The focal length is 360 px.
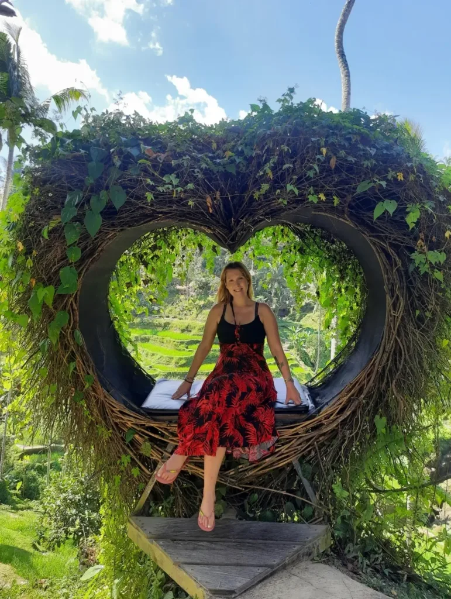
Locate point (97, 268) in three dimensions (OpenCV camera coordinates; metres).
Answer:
(-0.79, -0.19, 2.24)

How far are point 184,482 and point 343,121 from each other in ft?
7.14

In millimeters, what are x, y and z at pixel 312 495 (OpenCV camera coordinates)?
(504, 1134, 2086)

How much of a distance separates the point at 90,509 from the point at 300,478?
22.1 feet

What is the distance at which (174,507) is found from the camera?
218 cm

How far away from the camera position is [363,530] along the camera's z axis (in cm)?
214

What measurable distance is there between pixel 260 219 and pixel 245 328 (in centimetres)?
70

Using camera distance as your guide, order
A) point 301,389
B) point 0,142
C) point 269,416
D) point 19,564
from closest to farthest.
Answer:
point 269,416
point 301,389
point 19,564
point 0,142

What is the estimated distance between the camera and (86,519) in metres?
6.99

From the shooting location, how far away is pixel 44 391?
2156 millimetres

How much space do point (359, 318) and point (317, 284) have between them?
657mm

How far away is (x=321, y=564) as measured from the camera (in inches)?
72.9

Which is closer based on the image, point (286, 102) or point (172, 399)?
point (286, 102)

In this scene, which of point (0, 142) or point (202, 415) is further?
point (0, 142)

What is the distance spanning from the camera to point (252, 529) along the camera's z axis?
77.0 inches

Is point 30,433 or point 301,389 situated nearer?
point 30,433

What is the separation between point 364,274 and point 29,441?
258 centimetres

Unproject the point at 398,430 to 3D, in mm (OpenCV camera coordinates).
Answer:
(998, 754, 2082)

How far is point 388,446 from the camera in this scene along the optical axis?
2082 millimetres

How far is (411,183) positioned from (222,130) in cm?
98

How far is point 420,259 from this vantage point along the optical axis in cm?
182

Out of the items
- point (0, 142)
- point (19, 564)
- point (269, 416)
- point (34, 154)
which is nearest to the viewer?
point (34, 154)

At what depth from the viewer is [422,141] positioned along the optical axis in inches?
76.5
